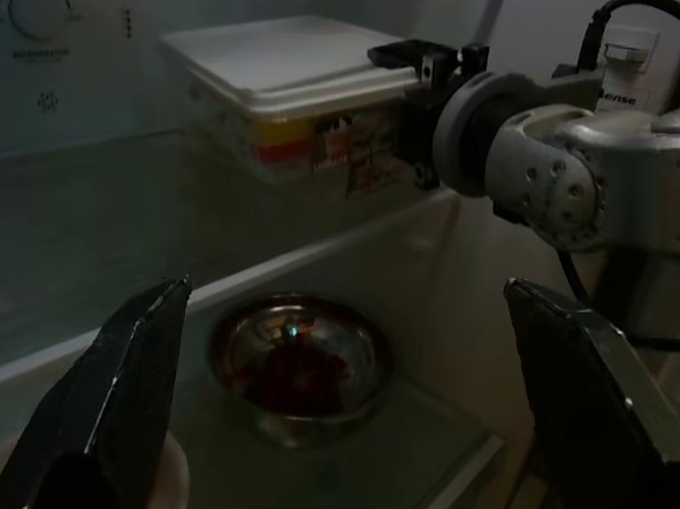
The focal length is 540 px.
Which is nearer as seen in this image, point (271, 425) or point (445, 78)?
point (445, 78)

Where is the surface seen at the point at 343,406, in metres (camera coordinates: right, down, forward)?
(0.003, 0.142, 0.508)

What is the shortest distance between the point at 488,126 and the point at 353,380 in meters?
0.313

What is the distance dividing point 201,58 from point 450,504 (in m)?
0.397

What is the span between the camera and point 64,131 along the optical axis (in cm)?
46.1

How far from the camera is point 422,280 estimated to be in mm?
526

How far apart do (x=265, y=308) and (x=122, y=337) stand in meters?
0.454

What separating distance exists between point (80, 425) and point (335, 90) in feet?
0.938

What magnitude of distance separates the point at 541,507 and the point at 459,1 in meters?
0.474

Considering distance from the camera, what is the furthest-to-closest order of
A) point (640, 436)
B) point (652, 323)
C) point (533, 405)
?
point (652, 323) → point (533, 405) → point (640, 436)

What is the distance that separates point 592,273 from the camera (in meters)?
0.434

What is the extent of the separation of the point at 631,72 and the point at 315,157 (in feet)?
0.729

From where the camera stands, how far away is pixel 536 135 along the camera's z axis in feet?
0.836

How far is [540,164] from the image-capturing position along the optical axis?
0.246m

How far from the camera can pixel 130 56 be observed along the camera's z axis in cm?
47.4

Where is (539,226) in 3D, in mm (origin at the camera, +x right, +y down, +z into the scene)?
(95, -14, 260)

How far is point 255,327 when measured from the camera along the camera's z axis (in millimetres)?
521

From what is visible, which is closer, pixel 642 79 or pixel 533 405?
pixel 533 405

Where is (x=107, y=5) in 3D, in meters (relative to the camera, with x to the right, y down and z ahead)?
(-0.200, -0.214, 0.443)

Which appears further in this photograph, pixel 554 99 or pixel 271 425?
pixel 271 425

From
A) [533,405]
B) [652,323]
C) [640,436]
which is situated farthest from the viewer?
[652,323]

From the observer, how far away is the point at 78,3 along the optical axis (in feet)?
1.397

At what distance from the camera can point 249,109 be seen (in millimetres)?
307
